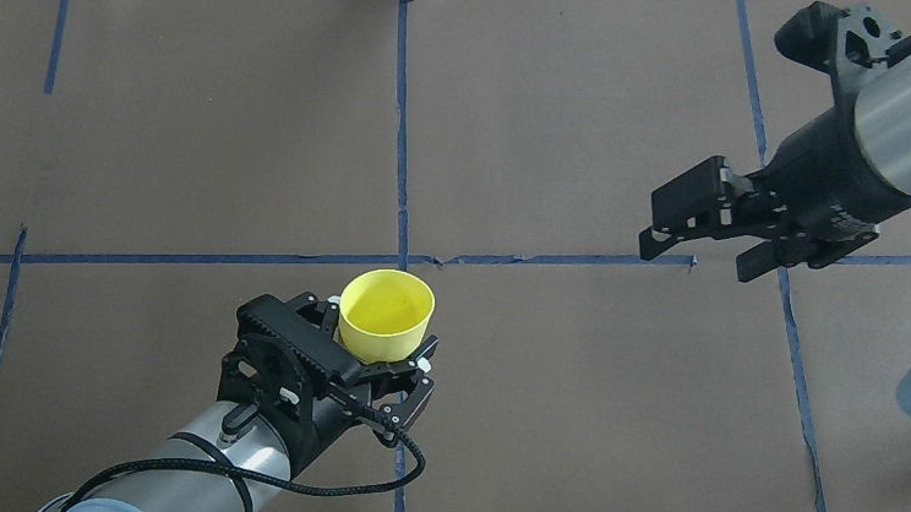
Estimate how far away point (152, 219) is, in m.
0.912
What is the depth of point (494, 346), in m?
0.863
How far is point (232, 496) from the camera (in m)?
0.534
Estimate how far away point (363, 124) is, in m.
0.959
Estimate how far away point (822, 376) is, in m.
0.854
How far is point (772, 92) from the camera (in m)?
0.978
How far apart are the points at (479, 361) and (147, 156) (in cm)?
43.1
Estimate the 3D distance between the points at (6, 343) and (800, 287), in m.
0.810
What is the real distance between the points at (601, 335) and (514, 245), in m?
0.132
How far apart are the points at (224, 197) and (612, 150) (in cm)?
42.8
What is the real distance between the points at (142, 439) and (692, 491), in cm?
53.0
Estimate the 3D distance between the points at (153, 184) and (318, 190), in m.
0.179
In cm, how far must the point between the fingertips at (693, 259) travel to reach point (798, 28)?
17.7
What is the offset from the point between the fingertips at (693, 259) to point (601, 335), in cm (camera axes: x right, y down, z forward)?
-2.2, 5.0, 22.4
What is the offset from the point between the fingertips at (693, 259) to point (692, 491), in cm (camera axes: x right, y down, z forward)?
5.4, 20.1, 17.3
